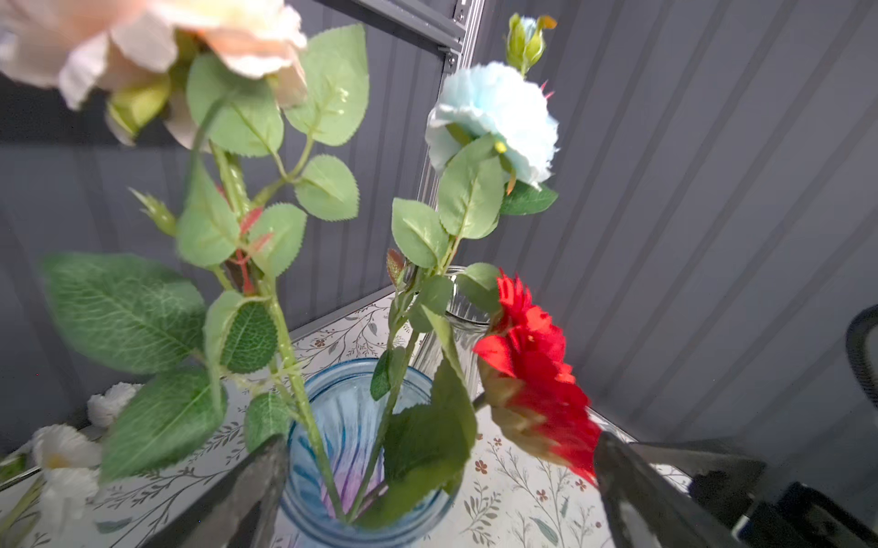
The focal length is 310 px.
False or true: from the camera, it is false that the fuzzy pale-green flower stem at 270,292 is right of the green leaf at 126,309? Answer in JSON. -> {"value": "false"}
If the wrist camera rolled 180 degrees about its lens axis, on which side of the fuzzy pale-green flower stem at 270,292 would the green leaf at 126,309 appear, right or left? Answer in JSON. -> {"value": "right"}
